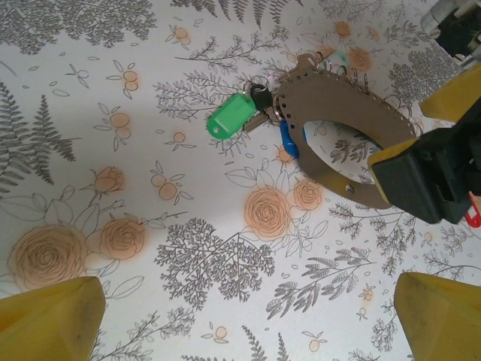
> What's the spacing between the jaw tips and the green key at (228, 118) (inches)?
About 6.5 in straight-line.
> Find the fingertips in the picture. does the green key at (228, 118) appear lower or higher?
In the picture, the green key at (228, 118) appears higher than the fingertips.
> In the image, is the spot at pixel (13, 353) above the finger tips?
No.
